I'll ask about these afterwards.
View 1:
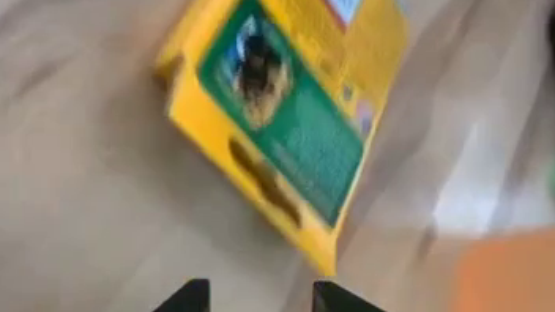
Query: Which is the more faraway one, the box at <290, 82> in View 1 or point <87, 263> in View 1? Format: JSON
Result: {"value": "box at <290, 82> in View 1"}
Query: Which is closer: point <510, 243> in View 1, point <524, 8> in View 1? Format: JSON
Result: {"value": "point <510, 243> in View 1"}
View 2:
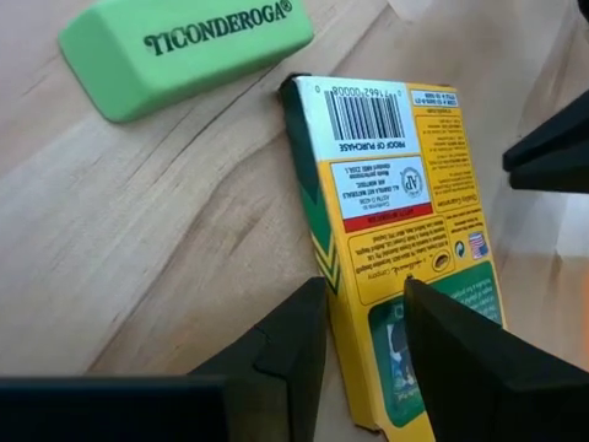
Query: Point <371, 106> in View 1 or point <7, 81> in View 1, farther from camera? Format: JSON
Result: {"value": "point <371, 106> in View 1"}
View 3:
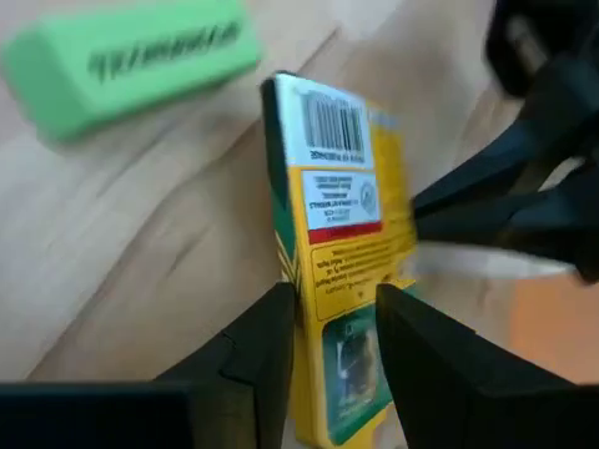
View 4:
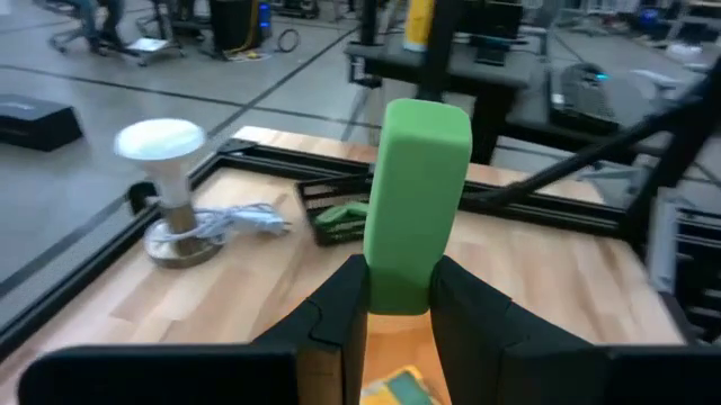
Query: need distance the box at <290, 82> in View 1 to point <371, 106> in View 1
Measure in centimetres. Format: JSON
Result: {"value_cm": 4}
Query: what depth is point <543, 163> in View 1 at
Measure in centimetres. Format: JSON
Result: {"value_cm": 34}
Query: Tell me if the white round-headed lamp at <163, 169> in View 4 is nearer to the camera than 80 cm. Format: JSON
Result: {"value": true}
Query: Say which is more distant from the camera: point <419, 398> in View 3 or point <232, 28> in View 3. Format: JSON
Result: {"value": "point <232, 28> in View 3"}
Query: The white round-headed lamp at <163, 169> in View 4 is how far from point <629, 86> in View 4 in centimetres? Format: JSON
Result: {"value_cm": 119}
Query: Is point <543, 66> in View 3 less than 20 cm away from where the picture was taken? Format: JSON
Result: {"value": true}
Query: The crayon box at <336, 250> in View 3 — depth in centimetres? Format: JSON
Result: {"value_cm": 11}
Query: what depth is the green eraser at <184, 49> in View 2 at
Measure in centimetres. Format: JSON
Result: {"value_cm": 9}
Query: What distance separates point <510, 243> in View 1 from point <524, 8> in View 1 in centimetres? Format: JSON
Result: {"value_cm": 18}
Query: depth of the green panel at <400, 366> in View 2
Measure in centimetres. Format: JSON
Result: {"value_cm": 11}
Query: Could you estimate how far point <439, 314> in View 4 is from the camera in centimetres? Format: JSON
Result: {"value_cm": 9}
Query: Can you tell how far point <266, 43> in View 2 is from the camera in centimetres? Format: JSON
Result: {"value_cm": 10}
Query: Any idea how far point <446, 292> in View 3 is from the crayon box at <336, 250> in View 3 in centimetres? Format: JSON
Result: {"value_cm": 11}
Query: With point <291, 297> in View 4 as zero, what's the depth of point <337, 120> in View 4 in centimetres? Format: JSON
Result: {"value_cm": 254}
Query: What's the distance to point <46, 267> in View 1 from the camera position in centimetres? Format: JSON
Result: {"value_cm": 9}
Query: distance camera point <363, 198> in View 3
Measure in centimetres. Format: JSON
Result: {"value_cm": 12}
